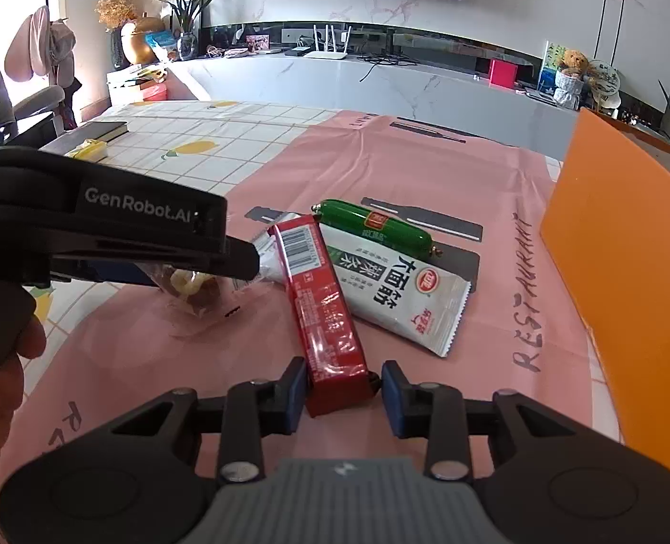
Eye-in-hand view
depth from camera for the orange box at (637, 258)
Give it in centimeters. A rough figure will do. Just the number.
14
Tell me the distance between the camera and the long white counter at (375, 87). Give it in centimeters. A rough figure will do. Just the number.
147
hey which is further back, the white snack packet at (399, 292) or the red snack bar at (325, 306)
white snack packet
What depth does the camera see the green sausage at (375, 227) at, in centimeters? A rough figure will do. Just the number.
23
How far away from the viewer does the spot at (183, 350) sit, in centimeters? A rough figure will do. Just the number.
17
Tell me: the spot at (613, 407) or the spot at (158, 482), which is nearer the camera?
spot at (158, 482)
